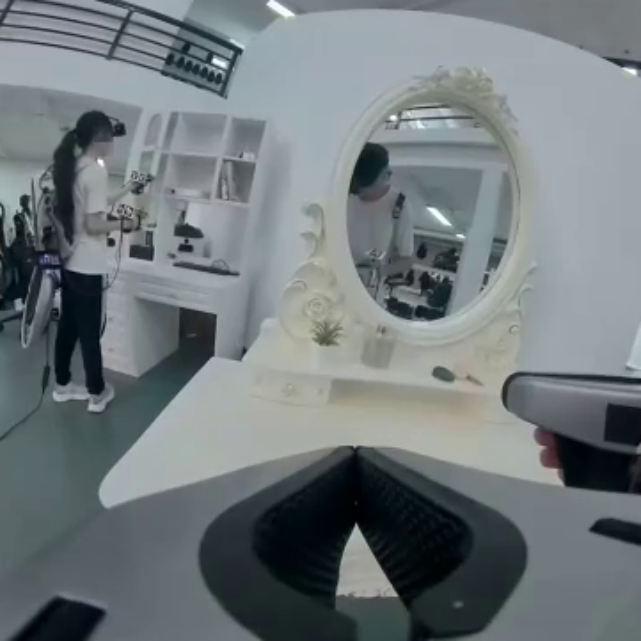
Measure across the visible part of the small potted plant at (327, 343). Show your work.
True size ≈ 9.1 cm
Opposite edges: (327, 318), (327, 364)
Size in pixels = 364 - 318 = 46 px
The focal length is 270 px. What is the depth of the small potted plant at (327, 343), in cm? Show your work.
Depth = focal length × true size / size in pixels = 270 × 9.1 / 46 = 53.4 cm
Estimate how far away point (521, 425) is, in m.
0.620
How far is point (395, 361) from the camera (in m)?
0.611
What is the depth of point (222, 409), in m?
0.457
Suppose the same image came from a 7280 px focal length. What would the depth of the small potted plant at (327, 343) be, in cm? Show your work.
Depth = focal length × true size / size in pixels = 7280 × 9.1 / 46 = 1440.2 cm
